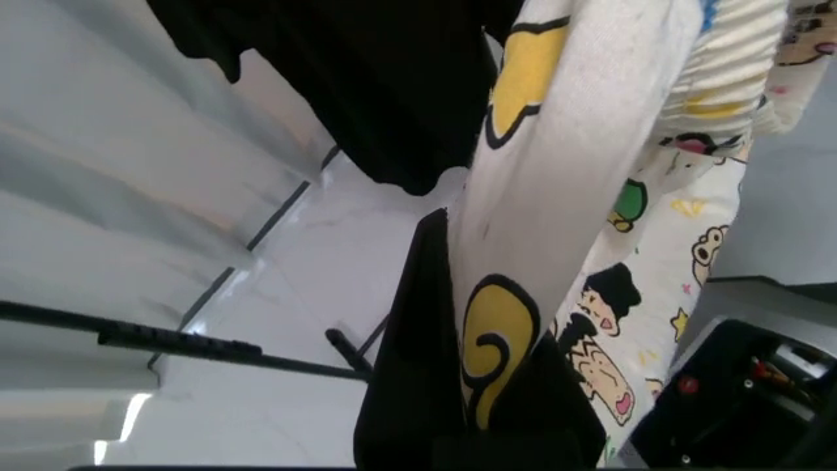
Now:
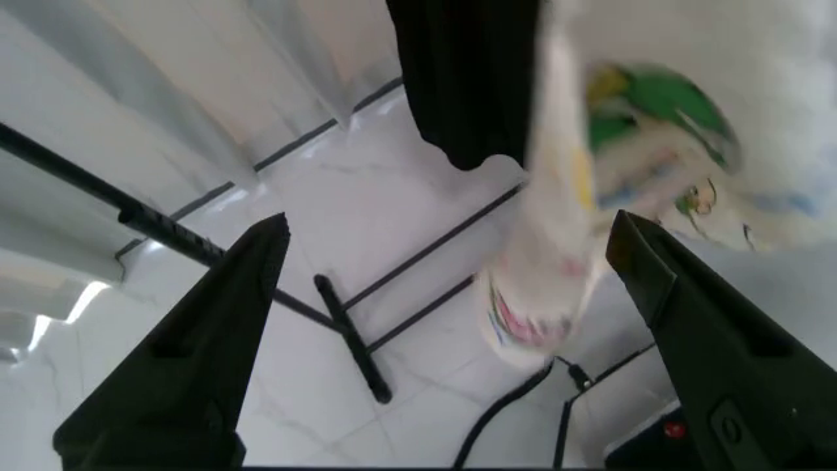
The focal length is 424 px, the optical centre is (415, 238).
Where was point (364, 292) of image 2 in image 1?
[375, 332]
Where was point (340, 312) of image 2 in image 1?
[357, 359]
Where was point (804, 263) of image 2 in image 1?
[785, 177]
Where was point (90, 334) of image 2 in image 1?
[144, 445]
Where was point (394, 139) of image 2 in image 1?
[365, 181]
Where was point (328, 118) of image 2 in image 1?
[301, 181]
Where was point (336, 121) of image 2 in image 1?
[308, 181]
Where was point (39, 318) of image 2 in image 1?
[97, 444]
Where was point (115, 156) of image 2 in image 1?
[120, 276]
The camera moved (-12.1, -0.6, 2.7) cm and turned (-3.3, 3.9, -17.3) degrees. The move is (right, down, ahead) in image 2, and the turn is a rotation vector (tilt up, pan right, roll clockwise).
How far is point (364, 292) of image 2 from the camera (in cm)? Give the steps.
In image 1: (375, 332)
Lens distortion: small
With the camera's turn undone = (375, 332) rotated by (3.3, -3.9, 17.3) degrees = (324, 287)
Parallax in x = 324 - 364 = -40 px
Pixels from centre = 324 - 415 = -91 px
Depth = (focal length * move right - pixels from centre * move ahead) / parallax = (424 * (-12.1) - (-91) * 2.7) / (-40) = (-5130.4 - (-245.7)) / (-40) = -4884.7 / (-40) = 122.1 cm
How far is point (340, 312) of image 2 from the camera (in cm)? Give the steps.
In image 1: (357, 359)
Lens distortion: small
With the camera's turn undone = (357, 359) rotated by (3.3, -3.9, 17.3) degrees = (299, 308)
Parallax in x = 299 - 340 = -41 px
Pixels from centre = 299 - 415 = -116 px
Depth = (focal length * move right - pixels from centre * move ahead) / parallax = (424 * (-12.1) - (-116) * 2.7) / (-41) = (-5130.4 - (-313.2)) / (-41) = -4817.2 / (-41) = 117.5 cm
